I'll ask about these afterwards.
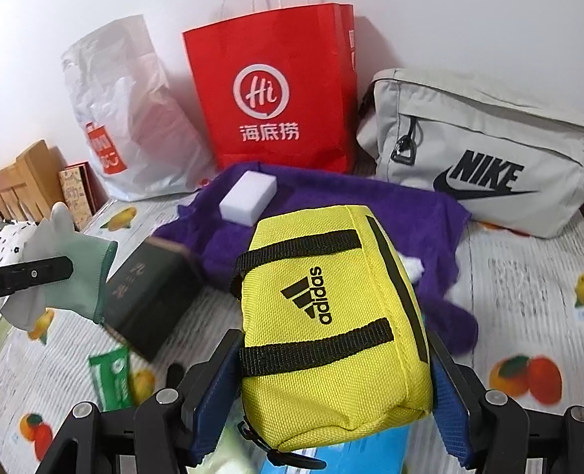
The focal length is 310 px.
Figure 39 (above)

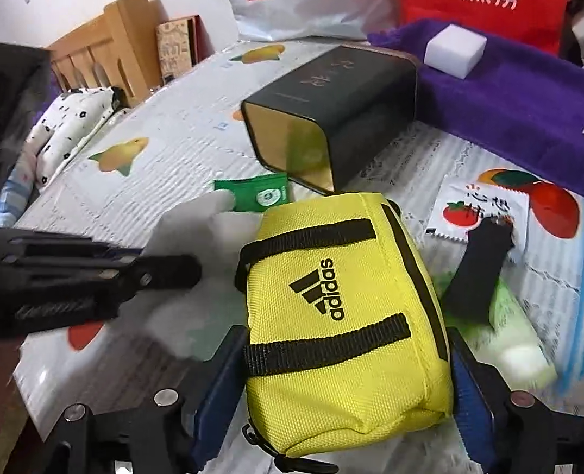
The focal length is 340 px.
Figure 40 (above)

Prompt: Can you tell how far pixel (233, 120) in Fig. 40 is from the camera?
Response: Approximately 31.9 cm

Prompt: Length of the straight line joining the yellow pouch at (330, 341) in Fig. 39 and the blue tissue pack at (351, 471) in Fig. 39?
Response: Approximately 11.6 cm

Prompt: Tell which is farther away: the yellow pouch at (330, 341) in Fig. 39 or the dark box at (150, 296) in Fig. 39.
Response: The dark box

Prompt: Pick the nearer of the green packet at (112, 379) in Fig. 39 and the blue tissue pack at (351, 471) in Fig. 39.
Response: The blue tissue pack

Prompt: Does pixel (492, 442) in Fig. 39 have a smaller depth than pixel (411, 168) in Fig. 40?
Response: Yes

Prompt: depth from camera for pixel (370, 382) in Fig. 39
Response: Approximately 8.4 cm

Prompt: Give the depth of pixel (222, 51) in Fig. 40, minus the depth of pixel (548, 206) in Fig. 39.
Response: 17.9 cm

